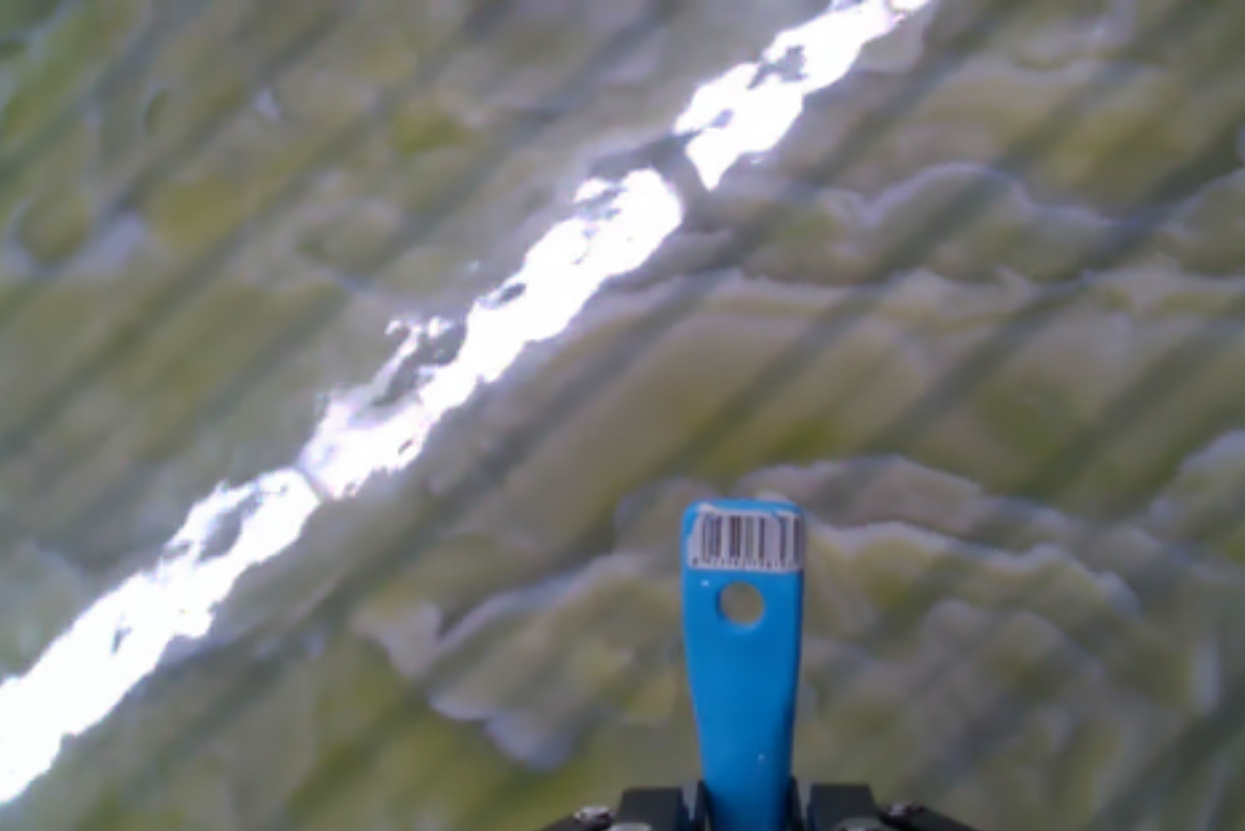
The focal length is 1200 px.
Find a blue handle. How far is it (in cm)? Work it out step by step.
Position in the image: (752, 677)
Edges: (687, 672), (797, 672)
Apparent span = 797 - 687 = 110 px
Physical span: about 1.4 cm
Depth = focal length * physical span / apparent span = 1200 * 1.4 / 110 = 15.3 cm
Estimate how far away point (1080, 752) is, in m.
0.338
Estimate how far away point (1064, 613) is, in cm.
34.5
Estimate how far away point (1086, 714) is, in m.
0.339
